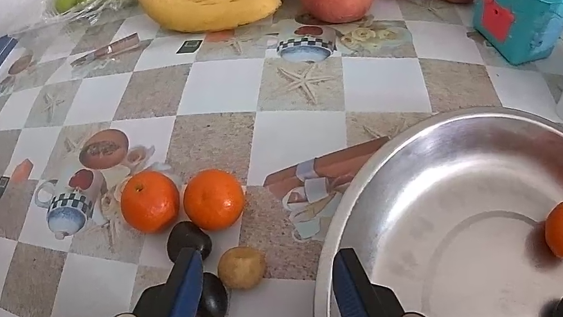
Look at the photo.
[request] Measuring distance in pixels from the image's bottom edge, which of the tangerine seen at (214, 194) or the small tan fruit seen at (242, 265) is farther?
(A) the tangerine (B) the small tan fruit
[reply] (A)
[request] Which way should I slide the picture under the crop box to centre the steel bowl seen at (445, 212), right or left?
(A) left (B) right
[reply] (A)
